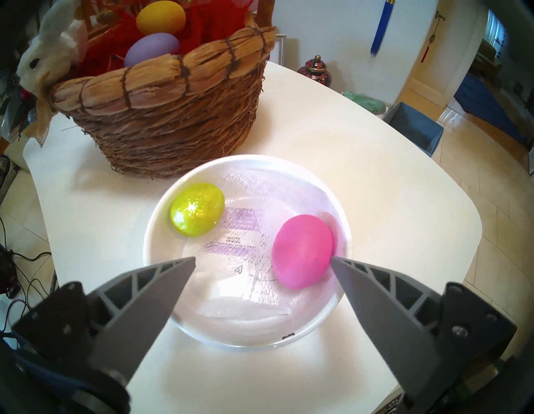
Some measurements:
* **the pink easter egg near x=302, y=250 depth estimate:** 12.9 centimeters
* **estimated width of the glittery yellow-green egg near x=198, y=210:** 4.3 centimeters
